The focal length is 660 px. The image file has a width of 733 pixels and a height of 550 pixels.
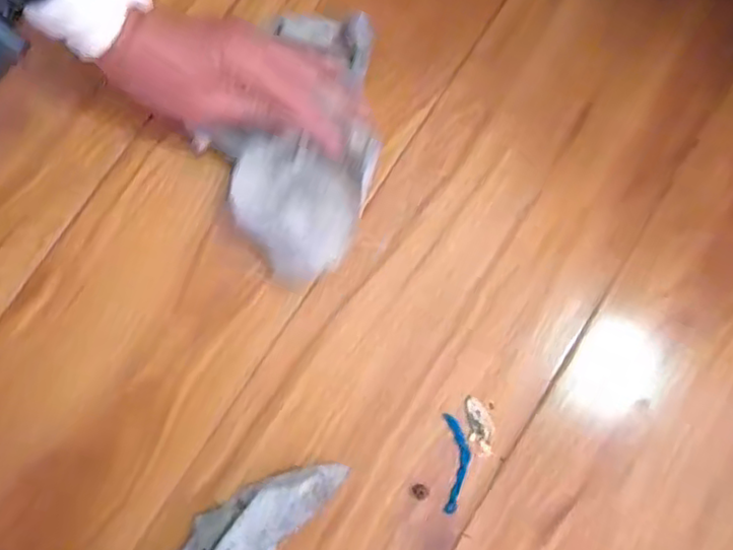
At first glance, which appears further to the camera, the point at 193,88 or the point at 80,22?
the point at 193,88

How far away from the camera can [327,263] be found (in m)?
0.374

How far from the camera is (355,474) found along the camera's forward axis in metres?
0.380

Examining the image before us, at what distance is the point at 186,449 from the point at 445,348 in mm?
160

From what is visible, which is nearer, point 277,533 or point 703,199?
point 277,533

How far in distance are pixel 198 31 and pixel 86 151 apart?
0.380ft

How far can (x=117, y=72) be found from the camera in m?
0.370

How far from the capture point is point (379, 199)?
0.422m

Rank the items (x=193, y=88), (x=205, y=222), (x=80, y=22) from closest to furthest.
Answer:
(x=80, y=22) → (x=193, y=88) → (x=205, y=222)

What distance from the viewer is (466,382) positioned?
0.392 metres

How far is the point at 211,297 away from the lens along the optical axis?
39.9 centimetres

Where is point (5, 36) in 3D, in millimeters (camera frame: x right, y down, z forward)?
(-183, -121, 333)

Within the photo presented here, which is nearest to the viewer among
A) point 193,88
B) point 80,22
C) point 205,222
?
point 80,22

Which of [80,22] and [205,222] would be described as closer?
[80,22]

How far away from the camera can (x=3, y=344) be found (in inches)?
15.56

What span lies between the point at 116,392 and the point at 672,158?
0.364m

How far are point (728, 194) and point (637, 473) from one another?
17.8 centimetres

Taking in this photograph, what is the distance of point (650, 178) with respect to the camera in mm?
417

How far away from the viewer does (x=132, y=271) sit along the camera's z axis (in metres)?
0.407

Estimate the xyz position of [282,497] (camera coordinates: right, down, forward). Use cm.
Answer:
(-4.4, 11.8, 35.0)

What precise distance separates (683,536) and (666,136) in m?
0.237

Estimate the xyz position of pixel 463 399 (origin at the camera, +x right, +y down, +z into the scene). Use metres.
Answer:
(0.056, 0.073, 0.389)

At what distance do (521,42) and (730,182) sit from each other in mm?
157
